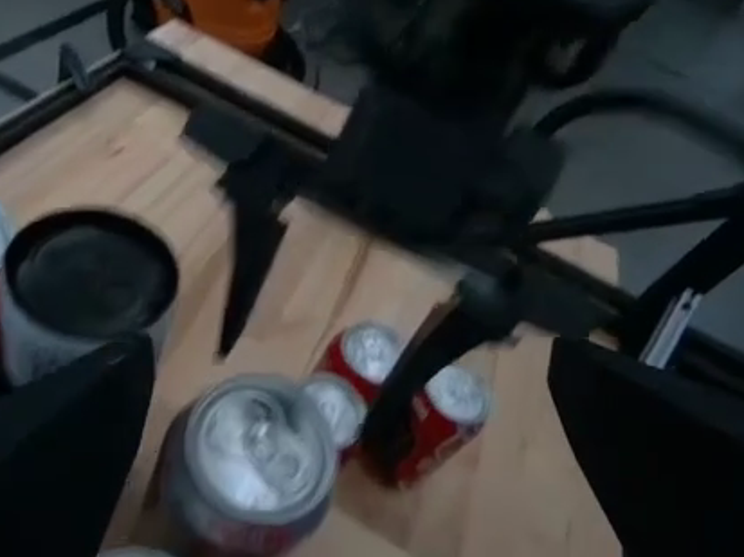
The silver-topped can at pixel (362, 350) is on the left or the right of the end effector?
Right
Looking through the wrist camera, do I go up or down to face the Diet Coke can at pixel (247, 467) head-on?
Down
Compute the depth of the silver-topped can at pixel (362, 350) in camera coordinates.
43.7cm
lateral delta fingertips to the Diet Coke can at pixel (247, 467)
2.9cm left
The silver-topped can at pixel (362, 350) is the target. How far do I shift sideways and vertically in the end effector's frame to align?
3.2cm right and 15.6cm down
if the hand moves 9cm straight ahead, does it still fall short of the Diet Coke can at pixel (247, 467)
Nope
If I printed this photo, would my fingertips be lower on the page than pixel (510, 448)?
Nope
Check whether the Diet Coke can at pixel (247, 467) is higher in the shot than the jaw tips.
Nope
